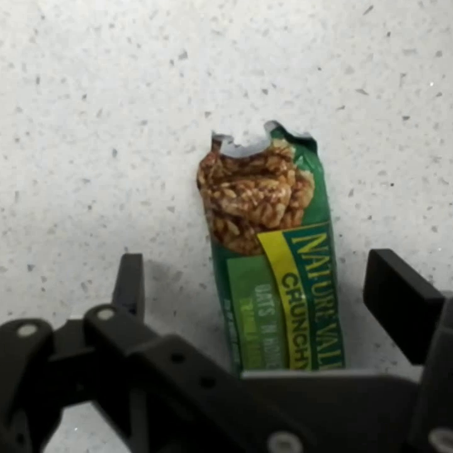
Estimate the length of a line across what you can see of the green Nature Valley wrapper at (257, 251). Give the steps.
Real size ≈ 3.9 cm
Endpoints: (213, 259), (332, 240)
Apparent size = sqrt((332 - 213)^2 + (259 - 240)^2) = 121 px
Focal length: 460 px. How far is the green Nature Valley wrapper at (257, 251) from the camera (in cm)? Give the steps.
Distance = focal length * real size / apparent size = 460 * 3.9 / 121 = 14.8 cm
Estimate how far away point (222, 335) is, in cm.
18.0
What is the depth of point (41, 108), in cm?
16.4
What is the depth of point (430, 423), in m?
0.073
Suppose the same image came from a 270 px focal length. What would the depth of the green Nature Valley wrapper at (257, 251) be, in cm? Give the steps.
Distance = focal length * real size / apparent size = 270 * 3.9 / 121 = 8.7 cm
